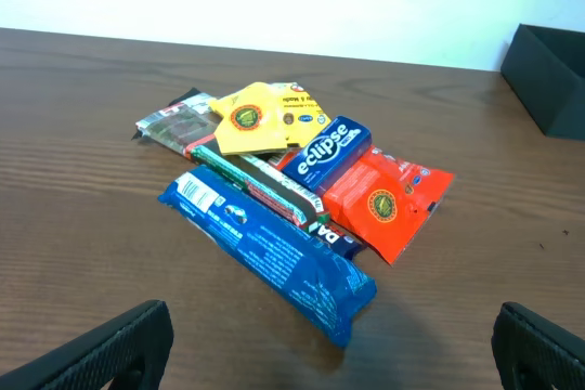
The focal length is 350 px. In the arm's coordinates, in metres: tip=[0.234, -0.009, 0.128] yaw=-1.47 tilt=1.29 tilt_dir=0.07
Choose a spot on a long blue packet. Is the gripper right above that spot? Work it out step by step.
Long blue packet: at (268, 255)
Spot straight below the gripper: below the image
Error right in the image: about -0.030 m
Error up in the image: about 0.100 m
Image right, in the arm's axes = (cos(yaw), sin(yaw)) = (cos(-1.47), sin(-1.47)) = (0.101, -0.995)
Image up, in the arm's axes = (-sin(yaw), cos(yaw)) = (0.995, 0.101)
Move = error right * image right + error up * image up = -0.030 * (0.101, -0.995) + 0.100 * (0.995, 0.101) = (0.096, 0.040) m
Goal = tip + move = (0.234, -0.009) + (0.096, 0.040) = (0.330, 0.031) m
Distance to move = sqrt(0.096^2 + 0.040^2) = 0.104 m
Lined up (within 0.02 m)? 0.104 >= 0.02, so no
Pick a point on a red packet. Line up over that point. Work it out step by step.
Red packet: at (381, 200)
Spot straight below the gripper: below the image
Error right in the image: about 0.055 m
Error up in the image: about 0.166 m
Image right, in the arm's axes = (cos(yaw), sin(yaw)) = (cos(-1.47), sin(-1.47)) = (0.101, -0.995)
Image up, in the arm's axes = (-sin(yaw), cos(yaw)) = (0.995, 0.101)
Move = error right * image right + error up * image up = 0.055 * (0.101, -0.995) + 0.166 * (0.995, 0.101) = (0.171, -0.038) m
Goal = tip + move = (0.234, -0.009) + (0.171, -0.038) = (0.405, -0.047) m
Distance to move = sqrt(0.171^2 + (-0.038)^2) = 0.175 m
Lined up before the move (within 0.02 m)? 0.175 >= 0.02, so no
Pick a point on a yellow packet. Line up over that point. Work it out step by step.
Yellow packet: at (264, 117)
Spot straight below the gripper: below the image
Error right in the image: about -0.049 m
Error up in the image: about 0.226 m
Image right, in the arm's axes = (cos(yaw), sin(yaw)) = (cos(-1.47), sin(-1.47)) = (0.101, -0.995)
Image up, in the arm's axes = (-sin(yaw), cos(yaw)) = (0.995, 0.101)
Move = error right * image right + error up * image up = -0.049 * (0.101, -0.995) + 0.226 * (0.995, 0.101) = (0.220, 0.072) m
Goal = tip + move = (0.234, -0.009) + (0.220, 0.072) = (0.454, 0.063) m
Distance to move = sqrt(0.220^2 + 0.072^2) = 0.231 m
Lined up before the move (within 0.02 m)? 0.231 >= 0.02, so no
